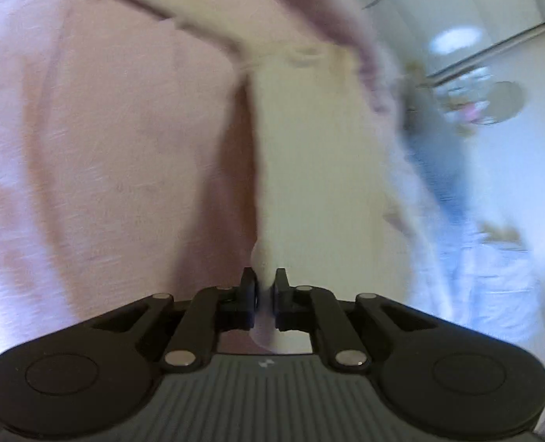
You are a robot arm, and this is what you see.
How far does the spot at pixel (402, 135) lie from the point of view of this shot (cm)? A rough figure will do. ~77 cm
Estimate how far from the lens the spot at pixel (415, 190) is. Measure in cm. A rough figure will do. ~72 cm
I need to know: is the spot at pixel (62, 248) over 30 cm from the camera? No
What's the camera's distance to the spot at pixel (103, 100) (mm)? ~181 mm
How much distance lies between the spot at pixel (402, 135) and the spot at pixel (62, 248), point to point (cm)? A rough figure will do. ~85 cm
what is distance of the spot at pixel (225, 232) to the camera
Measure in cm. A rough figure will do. ~24 cm
